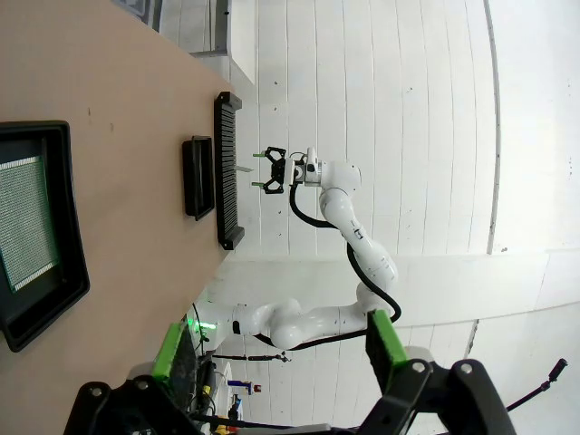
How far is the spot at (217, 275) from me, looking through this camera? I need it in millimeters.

2272 millimeters.

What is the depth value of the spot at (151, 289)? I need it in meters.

0.54 meters.

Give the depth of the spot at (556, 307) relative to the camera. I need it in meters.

2.17 meters.

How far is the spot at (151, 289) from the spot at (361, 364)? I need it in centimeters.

223 centimeters.

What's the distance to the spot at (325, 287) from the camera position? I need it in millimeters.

2232 millimeters.

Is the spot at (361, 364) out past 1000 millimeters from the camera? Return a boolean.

True

